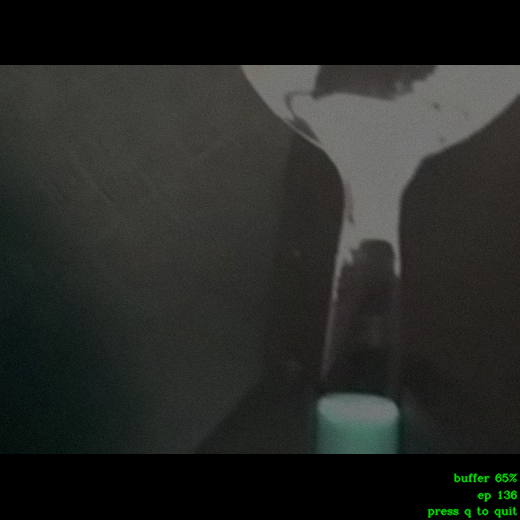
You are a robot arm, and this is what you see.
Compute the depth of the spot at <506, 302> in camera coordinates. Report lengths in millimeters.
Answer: 120mm
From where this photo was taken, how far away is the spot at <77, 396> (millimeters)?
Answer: 145mm
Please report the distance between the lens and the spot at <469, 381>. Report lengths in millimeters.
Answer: 123mm
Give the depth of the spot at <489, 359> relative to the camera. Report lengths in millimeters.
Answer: 122mm
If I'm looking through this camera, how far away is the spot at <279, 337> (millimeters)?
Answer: 135mm
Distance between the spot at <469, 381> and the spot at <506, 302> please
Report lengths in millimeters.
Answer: 14mm
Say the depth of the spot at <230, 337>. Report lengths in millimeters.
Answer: 137mm
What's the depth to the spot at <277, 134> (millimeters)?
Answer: 131mm
